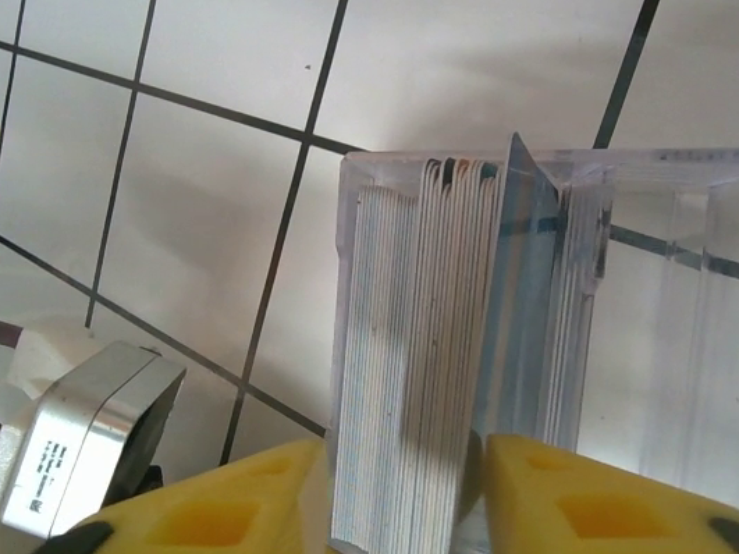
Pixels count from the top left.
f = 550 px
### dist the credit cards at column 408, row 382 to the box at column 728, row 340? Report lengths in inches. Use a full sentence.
Measured in 3D, the distance from the credit cards at column 408, row 382 to the box at column 728, row 340 is 3.9 in.

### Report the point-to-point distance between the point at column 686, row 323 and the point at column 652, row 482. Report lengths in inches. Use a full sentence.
In the real scene, the point at column 686, row 323 and the point at column 652, row 482 are separated by 3.4 in, point to point.

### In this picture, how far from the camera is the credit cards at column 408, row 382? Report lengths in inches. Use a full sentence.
In camera coordinates, the credit cards at column 408, row 382 have a depth of 3.6 in.

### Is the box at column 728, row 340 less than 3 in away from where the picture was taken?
Nope.

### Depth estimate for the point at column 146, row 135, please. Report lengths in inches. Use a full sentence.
The depth of the point at column 146, row 135 is 9.6 in.

